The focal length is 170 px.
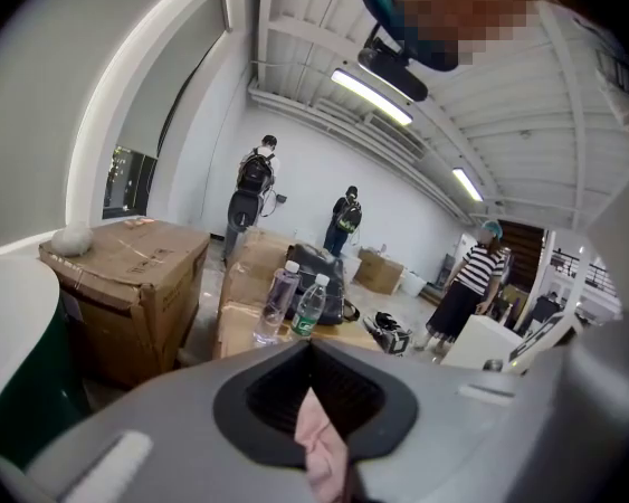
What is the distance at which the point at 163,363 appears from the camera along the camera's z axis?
0.36 m

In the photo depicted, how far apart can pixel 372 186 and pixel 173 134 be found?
3141mm

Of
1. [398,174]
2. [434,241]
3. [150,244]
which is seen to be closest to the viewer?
[150,244]

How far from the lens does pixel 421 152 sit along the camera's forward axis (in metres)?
2.45

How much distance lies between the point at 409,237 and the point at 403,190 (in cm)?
107.3

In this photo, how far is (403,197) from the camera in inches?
132.62

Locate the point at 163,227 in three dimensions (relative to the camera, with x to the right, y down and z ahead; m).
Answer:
(-0.802, -0.140, 0.707)

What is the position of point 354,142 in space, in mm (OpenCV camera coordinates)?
(743, -1983, 2760)

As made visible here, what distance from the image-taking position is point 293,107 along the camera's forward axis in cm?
214.8

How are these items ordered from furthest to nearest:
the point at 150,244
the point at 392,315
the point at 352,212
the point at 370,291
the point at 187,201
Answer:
1. the point at 370,291
2. the point at 352,212
3. the point at 392,315
4. the point at 187,201
5. the point at 150,244

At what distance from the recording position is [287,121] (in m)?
2.45

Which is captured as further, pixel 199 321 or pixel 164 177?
pixel 164 177

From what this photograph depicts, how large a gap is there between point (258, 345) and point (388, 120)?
123.89 inches

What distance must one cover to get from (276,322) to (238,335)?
0.369 ft

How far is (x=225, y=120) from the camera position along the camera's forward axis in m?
1.65

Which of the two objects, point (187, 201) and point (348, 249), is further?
point (348, 249)

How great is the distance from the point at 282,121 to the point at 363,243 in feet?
8.84

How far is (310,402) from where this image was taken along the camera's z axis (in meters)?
0.32

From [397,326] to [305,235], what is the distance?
196.8 centimetres

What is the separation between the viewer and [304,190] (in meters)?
2.81

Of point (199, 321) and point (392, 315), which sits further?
point (392, 315)

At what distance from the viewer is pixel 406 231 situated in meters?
3.60

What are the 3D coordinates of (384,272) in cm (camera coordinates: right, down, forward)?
(122.0, 34.9, 279.6)
